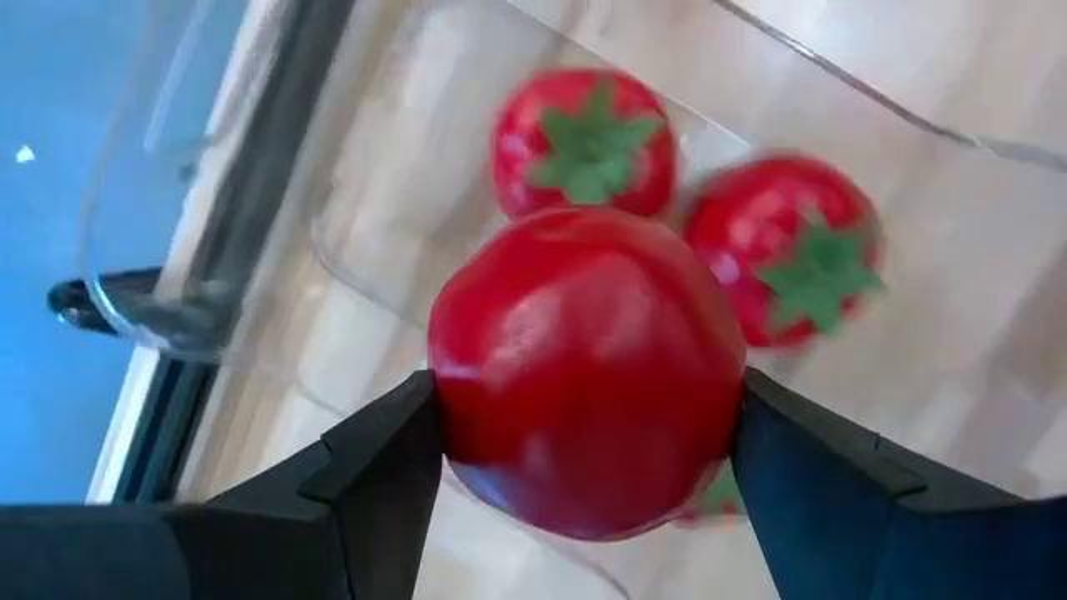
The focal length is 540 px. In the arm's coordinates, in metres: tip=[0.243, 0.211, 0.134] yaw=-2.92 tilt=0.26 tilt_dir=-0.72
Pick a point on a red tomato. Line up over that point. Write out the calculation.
Red tomato: pixel (587, 342)
Spot straight below the gripper: (587, 398)
Error right in the image ≈ 0.002 m
Error up in the image ≈ 0.016 m
Image right, in the arm's axes = (cos(yaw), sin(yaw)) = (cos(-2.92), sin(-2.92)) = (-0.976, -0.220)
Image up, in the arm's axes = (-sin(yaw), cos(yaw)) = (0.220, -0.976)
Move = error right * image right + error up * image up = 0.002 * (-0.976, -0.220) + 0.016 * (0.220, -0.976) = (0.002, -0.016) m
Goal = tip + move = (0.243, 0.211) + (0.002, -0.016) = (0.245, 0.195) m
Length of the move = sqrt(0.002^2 + (-0.016)^2) = 0.016 m
Lined up before moving (within 0.02 m)? 0.016 < 0.02, so yes
